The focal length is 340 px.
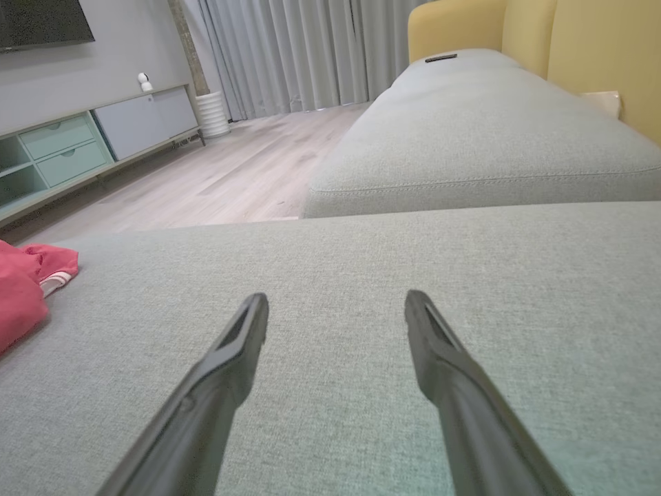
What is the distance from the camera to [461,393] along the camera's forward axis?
2.69 inches

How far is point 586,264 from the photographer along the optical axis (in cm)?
20.8

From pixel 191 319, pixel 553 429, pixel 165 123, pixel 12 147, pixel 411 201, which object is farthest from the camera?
pixel 165 123

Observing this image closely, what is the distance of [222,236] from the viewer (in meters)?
0.371

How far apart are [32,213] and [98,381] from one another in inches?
103.17

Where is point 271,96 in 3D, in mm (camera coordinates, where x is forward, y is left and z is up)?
(3753, 628, 1606)

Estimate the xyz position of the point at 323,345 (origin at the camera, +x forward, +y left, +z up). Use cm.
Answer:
(18.3, 0.4, -5.4)

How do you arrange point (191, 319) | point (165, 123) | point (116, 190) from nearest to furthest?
point (191, 319), point (116, 190), point (165, 123)

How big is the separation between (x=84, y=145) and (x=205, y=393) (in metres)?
2.465

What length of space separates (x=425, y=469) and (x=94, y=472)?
0.483 ft

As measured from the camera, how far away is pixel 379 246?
0.903 feet

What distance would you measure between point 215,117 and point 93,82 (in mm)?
1003

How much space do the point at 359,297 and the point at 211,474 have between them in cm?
15.8

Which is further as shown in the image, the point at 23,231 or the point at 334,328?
the point at 23,231

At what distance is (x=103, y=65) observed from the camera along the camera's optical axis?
249.8 centimetres

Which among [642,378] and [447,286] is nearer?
[642,378]

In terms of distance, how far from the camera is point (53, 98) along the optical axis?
2.159m

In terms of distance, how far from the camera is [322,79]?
3524mm

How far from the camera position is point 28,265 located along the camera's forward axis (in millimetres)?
280

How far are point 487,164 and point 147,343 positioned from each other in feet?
1.559

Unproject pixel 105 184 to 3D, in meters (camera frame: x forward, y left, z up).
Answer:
(2.428, 1.598, 0.450)

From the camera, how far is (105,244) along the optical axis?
42.5 cm
